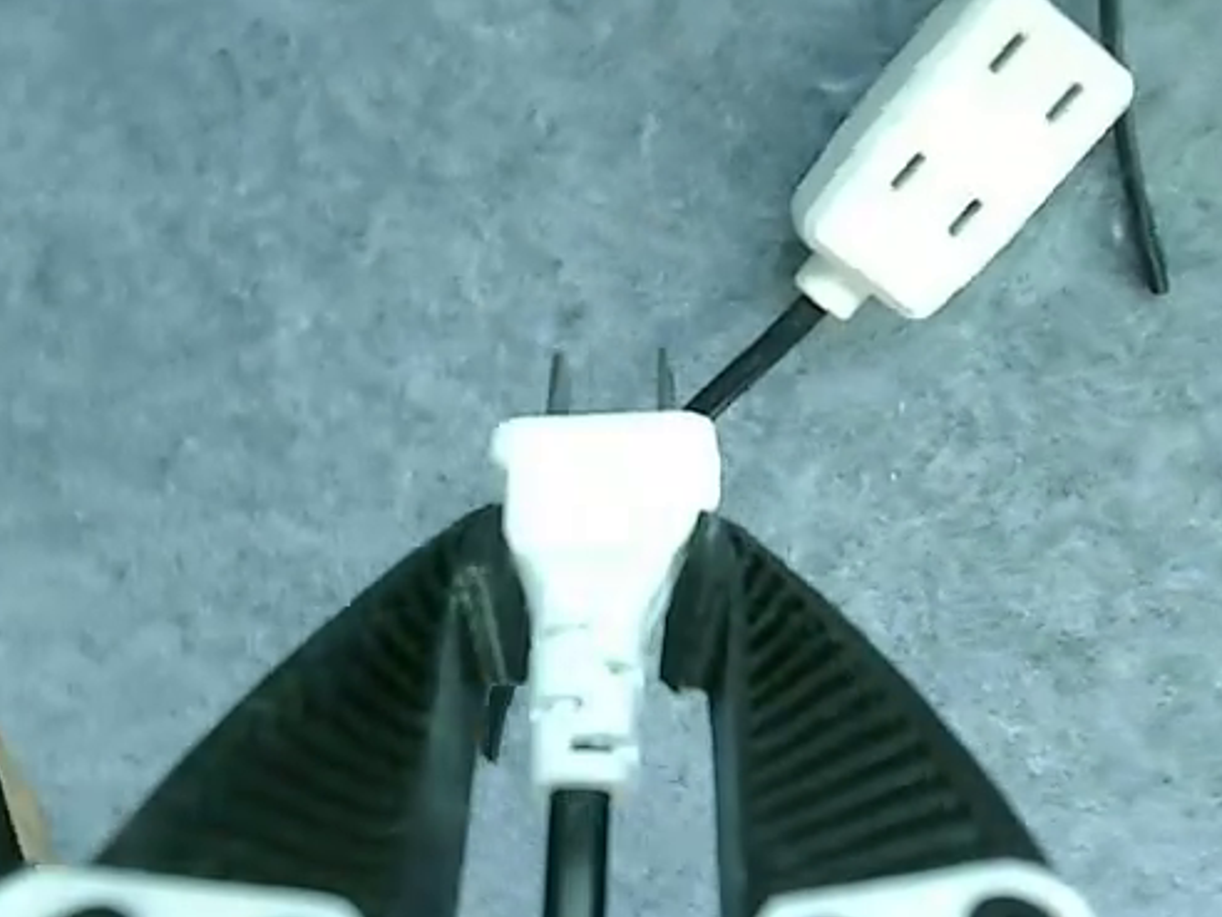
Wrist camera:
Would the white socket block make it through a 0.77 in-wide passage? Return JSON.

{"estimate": false}

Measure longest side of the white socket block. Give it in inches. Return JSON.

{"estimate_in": 2}

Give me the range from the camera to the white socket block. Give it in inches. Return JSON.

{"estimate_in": 6}

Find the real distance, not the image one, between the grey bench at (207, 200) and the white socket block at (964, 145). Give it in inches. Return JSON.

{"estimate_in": 5}

